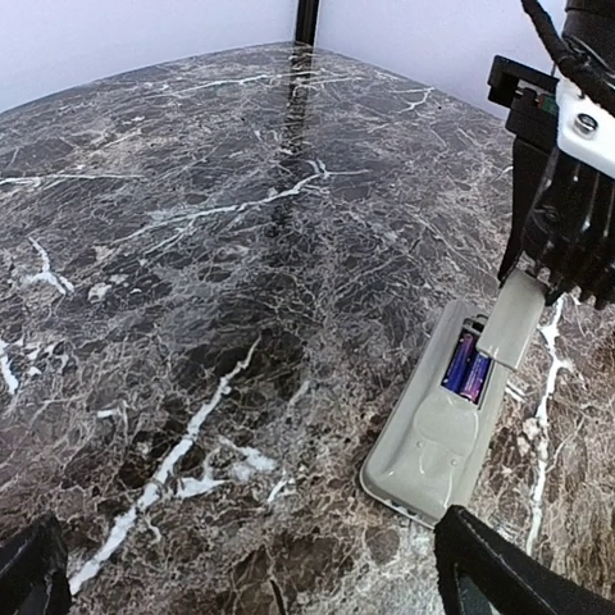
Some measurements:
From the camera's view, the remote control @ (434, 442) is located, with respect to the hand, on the right.
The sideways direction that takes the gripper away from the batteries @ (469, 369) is left.
